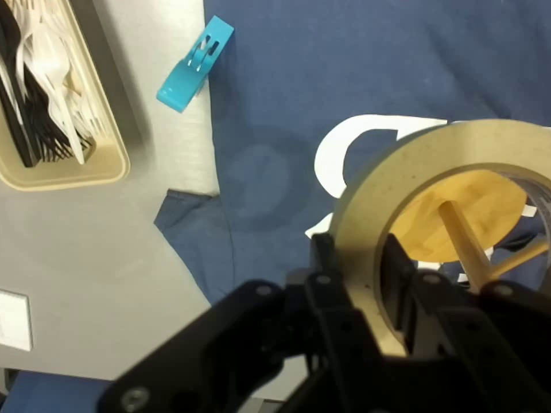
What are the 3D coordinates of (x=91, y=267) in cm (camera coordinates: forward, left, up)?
(59.1, 25.9, -8.6)

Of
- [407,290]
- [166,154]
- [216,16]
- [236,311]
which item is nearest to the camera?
[236,311]

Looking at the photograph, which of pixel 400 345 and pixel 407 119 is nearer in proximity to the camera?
pixel 400 345

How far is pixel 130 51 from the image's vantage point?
1.372 ft

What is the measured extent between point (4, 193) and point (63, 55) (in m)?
0.220

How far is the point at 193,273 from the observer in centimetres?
57.5

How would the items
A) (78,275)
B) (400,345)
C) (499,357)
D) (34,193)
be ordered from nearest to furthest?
(499,357), (400,345), (34,193), (78,275)

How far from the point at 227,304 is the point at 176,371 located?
27 millimetres

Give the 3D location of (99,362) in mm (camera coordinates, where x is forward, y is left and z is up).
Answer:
(721, 302, -269)

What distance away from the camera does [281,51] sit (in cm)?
40.4

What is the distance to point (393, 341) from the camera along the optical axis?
0.156 meters

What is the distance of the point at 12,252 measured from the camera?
0.587 m

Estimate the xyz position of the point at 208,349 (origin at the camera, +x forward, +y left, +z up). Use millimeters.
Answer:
(96, 15, -33)

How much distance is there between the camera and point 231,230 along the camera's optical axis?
0.529 metres

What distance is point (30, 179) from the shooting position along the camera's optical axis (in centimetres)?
47.4

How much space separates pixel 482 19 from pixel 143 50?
1.042ft

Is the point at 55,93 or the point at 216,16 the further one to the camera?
the point at 55,93

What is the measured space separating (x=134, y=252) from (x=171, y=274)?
0.059 metres

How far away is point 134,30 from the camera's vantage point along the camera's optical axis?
0.407m

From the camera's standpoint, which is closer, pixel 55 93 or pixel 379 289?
pixel 379 289

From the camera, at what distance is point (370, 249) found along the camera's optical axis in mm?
154

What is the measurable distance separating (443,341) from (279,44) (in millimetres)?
357

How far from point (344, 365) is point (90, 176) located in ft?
1.437
